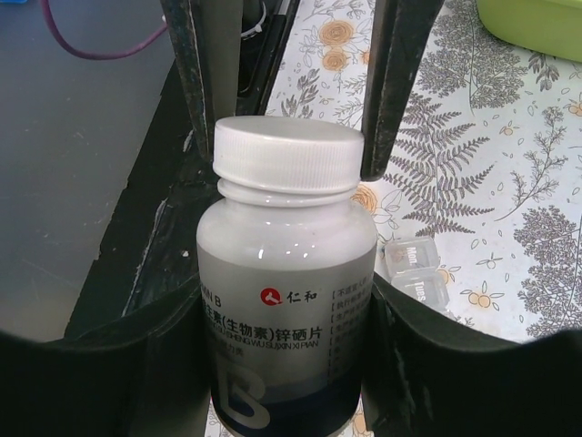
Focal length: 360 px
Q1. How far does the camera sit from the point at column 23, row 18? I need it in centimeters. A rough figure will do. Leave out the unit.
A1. 53

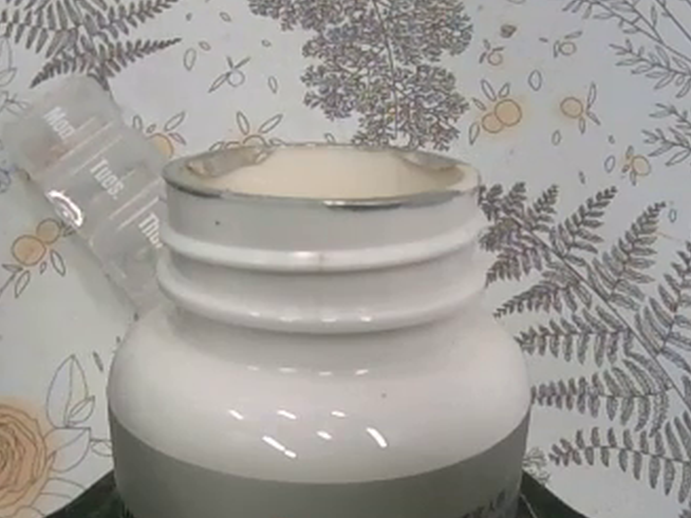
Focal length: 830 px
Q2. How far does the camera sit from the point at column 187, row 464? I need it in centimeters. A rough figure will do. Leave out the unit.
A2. 8

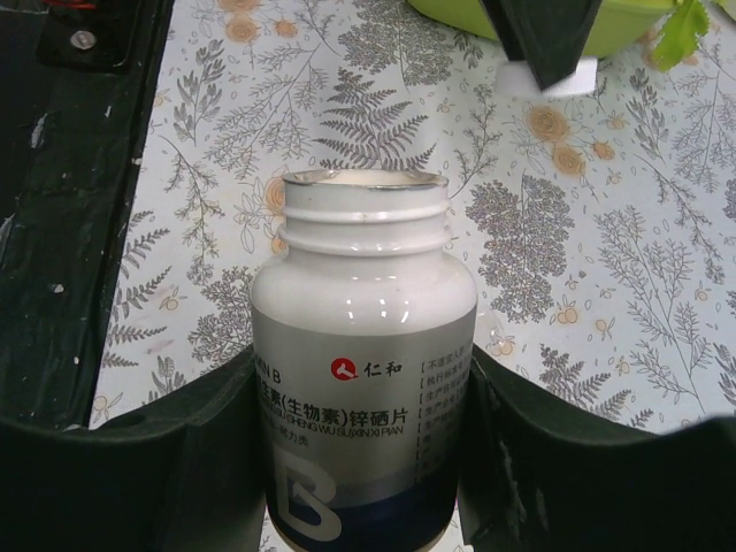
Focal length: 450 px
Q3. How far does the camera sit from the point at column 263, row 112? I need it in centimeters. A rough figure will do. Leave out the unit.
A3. 37

